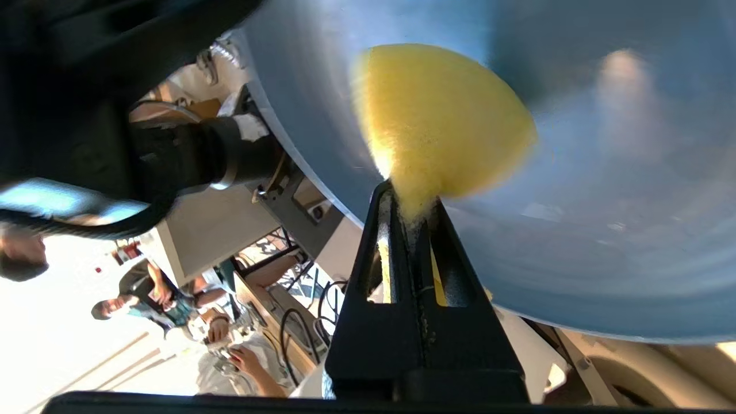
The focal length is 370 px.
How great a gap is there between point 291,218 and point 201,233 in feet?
4.357

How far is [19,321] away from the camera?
8.205ft

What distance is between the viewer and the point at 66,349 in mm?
2807

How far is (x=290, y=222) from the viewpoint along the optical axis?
50.4 centimetres

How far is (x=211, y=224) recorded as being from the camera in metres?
1.709

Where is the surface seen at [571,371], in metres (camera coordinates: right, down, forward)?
(0.199, 0.159, 0.360)

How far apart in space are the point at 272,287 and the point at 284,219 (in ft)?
5.062

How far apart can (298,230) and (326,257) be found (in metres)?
0.057

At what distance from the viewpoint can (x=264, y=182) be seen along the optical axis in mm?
490

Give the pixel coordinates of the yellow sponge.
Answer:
[443, 115]

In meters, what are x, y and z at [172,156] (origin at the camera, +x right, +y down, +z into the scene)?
(-0.197, -0.052, 0.370)

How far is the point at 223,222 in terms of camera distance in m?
1.738

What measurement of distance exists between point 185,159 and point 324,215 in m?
0.171

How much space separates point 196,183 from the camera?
1.325ft

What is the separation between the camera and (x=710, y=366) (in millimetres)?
985
